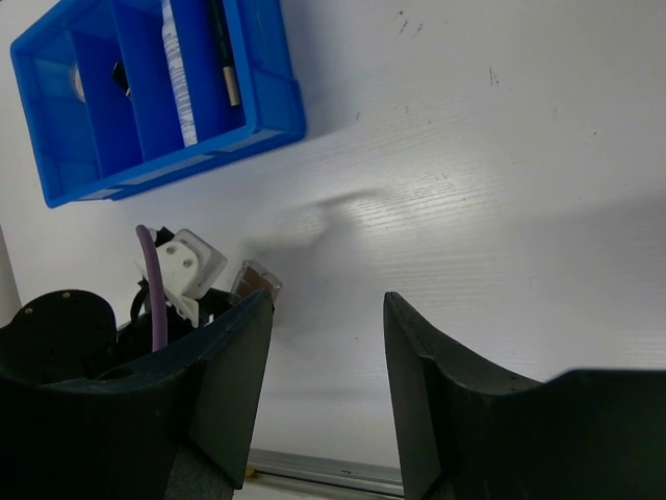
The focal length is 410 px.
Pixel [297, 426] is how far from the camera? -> 46.0cm
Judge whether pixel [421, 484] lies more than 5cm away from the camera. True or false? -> true
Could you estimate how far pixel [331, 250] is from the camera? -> 40.2cm
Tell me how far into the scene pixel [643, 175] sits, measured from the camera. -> 27.3cm
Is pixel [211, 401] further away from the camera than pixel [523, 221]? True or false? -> false
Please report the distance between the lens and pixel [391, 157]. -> 35.8cm
